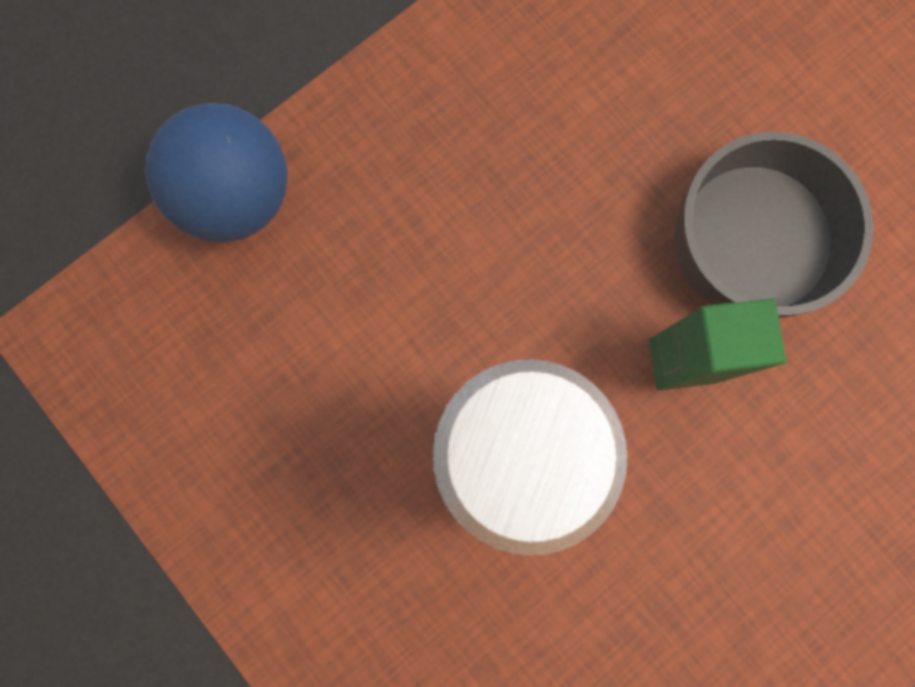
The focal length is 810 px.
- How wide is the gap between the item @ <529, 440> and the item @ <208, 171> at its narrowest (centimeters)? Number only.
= 11
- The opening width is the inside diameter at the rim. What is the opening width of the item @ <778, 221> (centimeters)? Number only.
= 7
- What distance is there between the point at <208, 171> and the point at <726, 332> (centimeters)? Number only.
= 20
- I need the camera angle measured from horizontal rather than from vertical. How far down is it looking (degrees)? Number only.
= 82
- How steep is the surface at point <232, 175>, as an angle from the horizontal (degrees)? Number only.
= 34
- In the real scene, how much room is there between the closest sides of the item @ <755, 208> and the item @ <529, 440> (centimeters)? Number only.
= 8
